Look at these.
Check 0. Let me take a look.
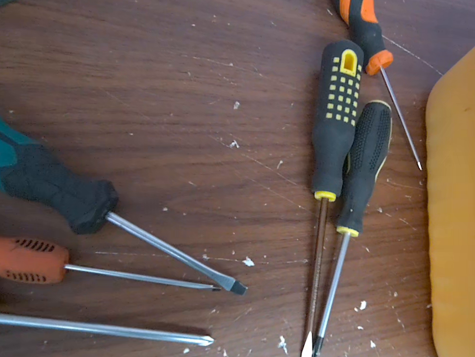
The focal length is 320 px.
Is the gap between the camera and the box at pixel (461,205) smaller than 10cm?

Nope.

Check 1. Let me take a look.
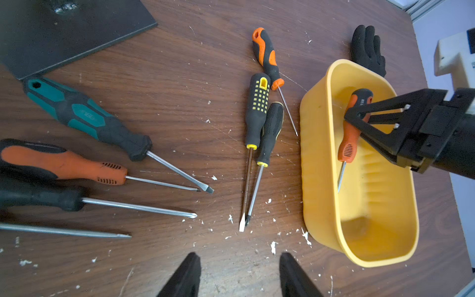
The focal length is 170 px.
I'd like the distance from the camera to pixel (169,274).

The image puts pixel (169,274) at a depth of 16.8cm.

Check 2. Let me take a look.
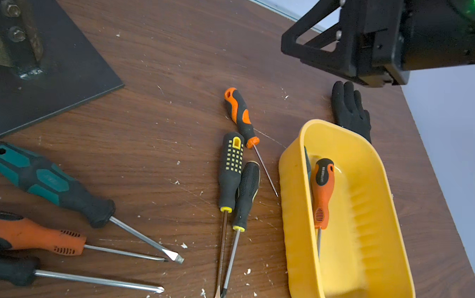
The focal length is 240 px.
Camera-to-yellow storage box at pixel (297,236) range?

The distance from the camera to the yellow storage box at pixel (297,236) is 26.7cm.

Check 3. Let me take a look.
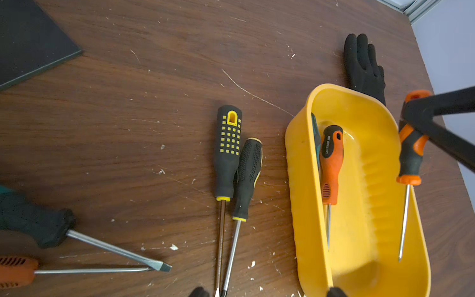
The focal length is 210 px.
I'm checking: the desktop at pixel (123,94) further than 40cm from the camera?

Nope.

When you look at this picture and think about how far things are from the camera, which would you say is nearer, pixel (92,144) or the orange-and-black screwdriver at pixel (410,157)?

Between pixel (92,144) and the orange-and-black screwdriver at pixel (410,157), the lens is nearest to the orange-and-black screwdriver at pixel (410,157).

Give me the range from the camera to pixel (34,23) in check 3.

Pixel (34,23) in check 3 sits 21.6cm from the camera.

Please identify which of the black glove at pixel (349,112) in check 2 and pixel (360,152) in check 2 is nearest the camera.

Of pixel (360,152) in check 2 and the black glove at pixel (349,112) in check 2, the one nearer the lens is pixel (360,152) in check 2.

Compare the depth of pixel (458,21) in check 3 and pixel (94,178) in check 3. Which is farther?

Seen from the camera, of pixel (458,21) in check 3 and pixel (94,178) in check 3 the further one is pixel (458,21) in check 3.

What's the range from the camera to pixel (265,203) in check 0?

Seen from the camera, pixel (265,203) in check 0 lies at a depth of 20.1cm.

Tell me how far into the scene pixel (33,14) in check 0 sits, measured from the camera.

Pixel (33,14) in check 0 lies at roughly 20.4cm from the camera.

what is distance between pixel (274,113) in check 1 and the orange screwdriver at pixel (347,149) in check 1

Measured point to point, pixel (274,113) in check 1 and the orange screwdriver at pixel (347,149) in check 1 are 12.2cm apart.

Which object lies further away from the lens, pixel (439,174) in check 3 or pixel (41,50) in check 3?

Of pixel (439,174) in check 3 and pixel (41,50) in check 3, the camera is farther from pixel (439,174) in check 3.

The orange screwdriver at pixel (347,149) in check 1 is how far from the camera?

The orange screwdriver at pixel (347,149) in check 1 appears at a camera distance of 24.3cm.

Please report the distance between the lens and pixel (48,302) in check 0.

Pixel (48,302) in check 0 lies at roughly 17.1cm from the camera.

